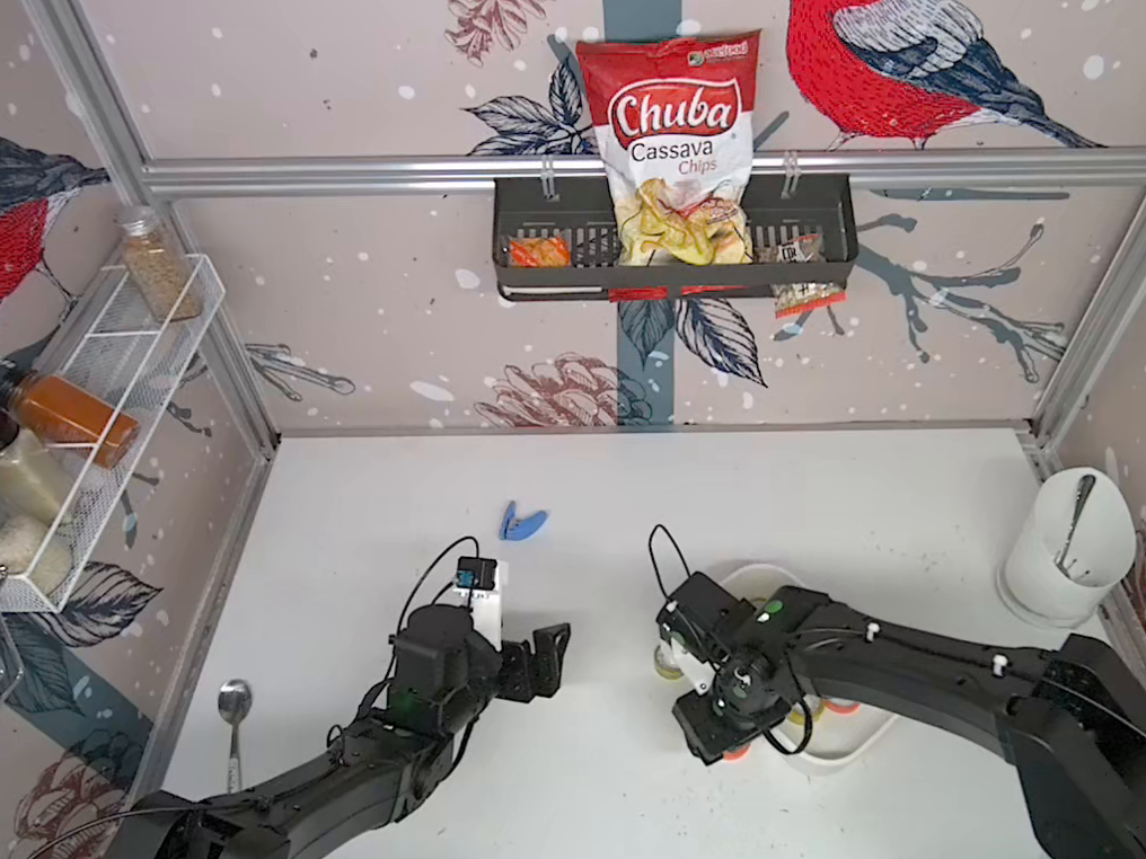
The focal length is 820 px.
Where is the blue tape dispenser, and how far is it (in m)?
(516, 527), 1.092 m
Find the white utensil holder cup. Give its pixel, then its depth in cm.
(1072, 550), 97.6 cm
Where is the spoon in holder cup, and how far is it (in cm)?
(1083, 493), 96.4 cm
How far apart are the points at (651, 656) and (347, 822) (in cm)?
46.7
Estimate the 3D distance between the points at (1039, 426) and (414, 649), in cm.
101.9
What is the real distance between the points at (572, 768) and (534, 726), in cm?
6.6
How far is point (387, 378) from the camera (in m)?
1.206
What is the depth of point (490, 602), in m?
0.805
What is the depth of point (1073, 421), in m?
1.220
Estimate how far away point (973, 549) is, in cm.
110.1
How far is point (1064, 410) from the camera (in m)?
1.224
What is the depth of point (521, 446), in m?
1.244
